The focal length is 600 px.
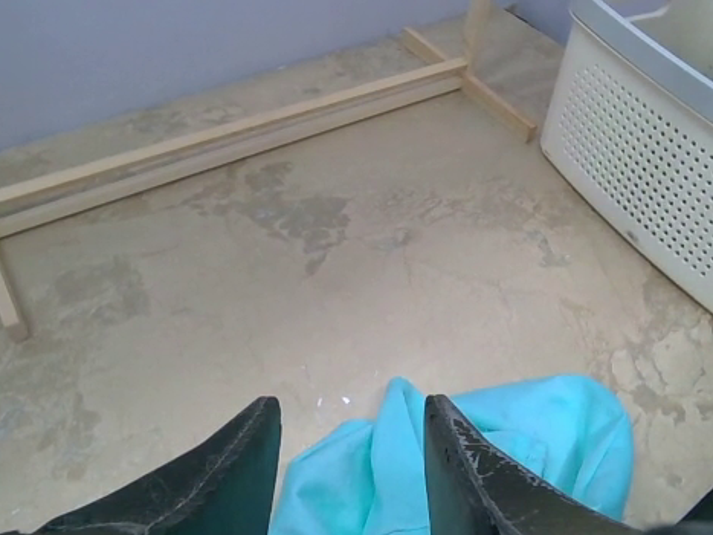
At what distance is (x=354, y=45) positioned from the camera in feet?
2.882

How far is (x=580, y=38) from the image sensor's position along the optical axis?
598 mm

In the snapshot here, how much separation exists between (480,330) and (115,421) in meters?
0.319

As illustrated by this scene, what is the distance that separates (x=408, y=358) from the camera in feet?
1.699

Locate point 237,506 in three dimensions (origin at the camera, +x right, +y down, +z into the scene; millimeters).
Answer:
(-20, 40, 98)

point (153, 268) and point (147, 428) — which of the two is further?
point (153, 268)

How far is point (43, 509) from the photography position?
41.8cm

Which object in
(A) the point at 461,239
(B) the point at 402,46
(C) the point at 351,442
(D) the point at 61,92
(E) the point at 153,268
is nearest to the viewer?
(C) the point at 351,442

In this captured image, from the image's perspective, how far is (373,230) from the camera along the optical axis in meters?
0.623

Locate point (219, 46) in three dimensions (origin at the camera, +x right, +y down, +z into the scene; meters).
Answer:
(-0.169, -0.272, 0.759)

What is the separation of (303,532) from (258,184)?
0.390m

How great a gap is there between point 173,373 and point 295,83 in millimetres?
453

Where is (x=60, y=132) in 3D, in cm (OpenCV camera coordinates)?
(-34.0, -15.5, 70.7)

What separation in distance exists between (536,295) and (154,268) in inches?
14.50

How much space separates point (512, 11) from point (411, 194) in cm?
54.7

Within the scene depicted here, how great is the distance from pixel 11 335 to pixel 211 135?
10.95 inches

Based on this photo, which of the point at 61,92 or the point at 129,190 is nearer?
the point at 129,190

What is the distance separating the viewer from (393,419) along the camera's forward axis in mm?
448

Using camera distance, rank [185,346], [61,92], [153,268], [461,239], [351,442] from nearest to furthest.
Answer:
[351,442], [185,346], [153,268], [461,239], [61,92]

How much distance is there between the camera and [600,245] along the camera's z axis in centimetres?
62.5

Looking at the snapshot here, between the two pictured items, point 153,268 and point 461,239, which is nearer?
point 153,268

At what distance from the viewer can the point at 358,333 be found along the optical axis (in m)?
0.533

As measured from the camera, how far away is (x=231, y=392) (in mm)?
488
